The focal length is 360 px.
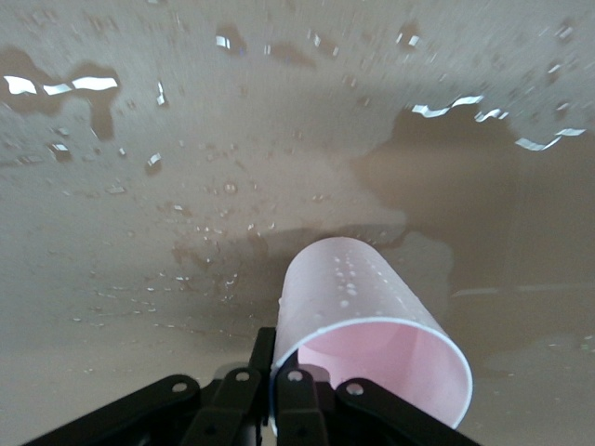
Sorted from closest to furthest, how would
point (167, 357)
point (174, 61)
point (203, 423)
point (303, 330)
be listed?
point (203, 423) → point (303, 330) → point (174, 61) → point (167, 357)

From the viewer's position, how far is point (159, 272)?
220 mm

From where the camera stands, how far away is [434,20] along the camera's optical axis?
0.180 m

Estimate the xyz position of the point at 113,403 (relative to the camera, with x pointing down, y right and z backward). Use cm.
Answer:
(5.1, -5.3, -10.2)

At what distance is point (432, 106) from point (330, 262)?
0.102 meters

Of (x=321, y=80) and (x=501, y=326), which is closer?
(x=321, y=80)

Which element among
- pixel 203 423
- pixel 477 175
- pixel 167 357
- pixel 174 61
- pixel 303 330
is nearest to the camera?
pixel 203 423

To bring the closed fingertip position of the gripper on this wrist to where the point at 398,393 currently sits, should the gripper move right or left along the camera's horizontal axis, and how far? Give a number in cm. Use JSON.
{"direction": "right", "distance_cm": 5.6}

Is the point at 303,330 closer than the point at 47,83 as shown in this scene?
Yes

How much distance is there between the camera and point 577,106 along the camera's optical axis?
197mm

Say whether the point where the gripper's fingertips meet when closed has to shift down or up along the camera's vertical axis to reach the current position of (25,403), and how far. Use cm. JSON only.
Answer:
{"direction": "down", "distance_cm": 6.1}

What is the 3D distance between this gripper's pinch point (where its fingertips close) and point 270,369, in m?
0.035

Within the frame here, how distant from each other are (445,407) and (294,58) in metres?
0.174

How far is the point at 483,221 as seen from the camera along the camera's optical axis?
218 millimetres

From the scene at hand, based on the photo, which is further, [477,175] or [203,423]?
[477,175]

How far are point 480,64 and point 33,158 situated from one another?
24.4 centimetres

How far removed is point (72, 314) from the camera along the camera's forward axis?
22.8 cm

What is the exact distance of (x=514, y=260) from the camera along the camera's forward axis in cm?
22.8

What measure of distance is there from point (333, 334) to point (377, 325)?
2.6cm

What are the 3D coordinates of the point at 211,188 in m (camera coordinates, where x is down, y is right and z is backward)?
(-0.022, -0.050, -0.204)

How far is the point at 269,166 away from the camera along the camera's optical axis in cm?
20.1

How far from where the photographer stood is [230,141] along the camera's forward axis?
0.195m

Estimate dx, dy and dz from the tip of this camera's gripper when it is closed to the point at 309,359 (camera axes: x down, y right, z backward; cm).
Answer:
(1.0, 1.5, -3.2)

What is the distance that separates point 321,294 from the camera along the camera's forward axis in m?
0.143

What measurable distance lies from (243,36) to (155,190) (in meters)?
0.095

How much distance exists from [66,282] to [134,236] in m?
0.055

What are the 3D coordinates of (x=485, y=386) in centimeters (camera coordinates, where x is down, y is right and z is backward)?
(11.7, 13.6, -26.3)
